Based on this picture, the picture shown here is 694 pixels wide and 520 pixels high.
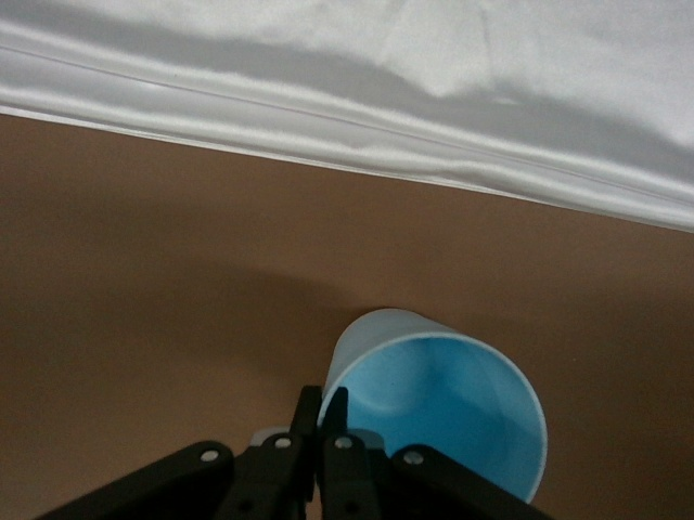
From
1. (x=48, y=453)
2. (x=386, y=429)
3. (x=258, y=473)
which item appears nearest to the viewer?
(x=258, y=473)

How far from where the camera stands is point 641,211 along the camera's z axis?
0.951ft

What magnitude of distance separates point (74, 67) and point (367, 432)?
0.989 feet

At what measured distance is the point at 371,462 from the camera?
116 mm

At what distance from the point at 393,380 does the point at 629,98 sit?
245 millimetres

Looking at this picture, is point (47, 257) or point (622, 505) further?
point (622, 505)

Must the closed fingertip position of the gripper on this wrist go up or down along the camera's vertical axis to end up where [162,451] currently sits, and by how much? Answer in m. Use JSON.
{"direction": "down", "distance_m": 0.086}

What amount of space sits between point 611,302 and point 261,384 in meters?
0.267

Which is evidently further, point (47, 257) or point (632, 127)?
point (47, 257)

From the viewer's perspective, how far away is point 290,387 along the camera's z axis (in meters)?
0.321

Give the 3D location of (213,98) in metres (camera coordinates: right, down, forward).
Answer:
(-0.092, -0.112, 0.280)

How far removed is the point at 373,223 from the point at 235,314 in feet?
0.400

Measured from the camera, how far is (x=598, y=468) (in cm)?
32.9

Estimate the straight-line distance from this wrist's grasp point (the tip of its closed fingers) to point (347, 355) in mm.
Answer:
28

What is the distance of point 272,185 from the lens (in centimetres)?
29.6

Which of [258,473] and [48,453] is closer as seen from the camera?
[258,473]

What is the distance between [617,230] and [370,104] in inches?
7.74

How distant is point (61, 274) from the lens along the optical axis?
30.9 cm

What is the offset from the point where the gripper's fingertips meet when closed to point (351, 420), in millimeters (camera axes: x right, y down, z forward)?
(11, 15, 43)

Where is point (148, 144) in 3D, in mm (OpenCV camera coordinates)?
(-142, -84, 292)

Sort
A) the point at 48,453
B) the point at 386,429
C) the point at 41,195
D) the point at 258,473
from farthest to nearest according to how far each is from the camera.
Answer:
the point at 48,453 > the point at 41,195 > the point at 386,429 > the point at 258,473

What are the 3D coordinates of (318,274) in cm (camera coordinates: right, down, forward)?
(-2.3, 0.7, 30.7)

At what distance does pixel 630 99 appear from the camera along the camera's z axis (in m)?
0.278

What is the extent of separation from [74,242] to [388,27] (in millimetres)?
268

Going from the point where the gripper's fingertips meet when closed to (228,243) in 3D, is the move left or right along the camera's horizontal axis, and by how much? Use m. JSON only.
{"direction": "left", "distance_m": 0.078}

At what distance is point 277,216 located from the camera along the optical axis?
0.300 meters

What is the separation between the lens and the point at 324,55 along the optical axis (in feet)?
0.903
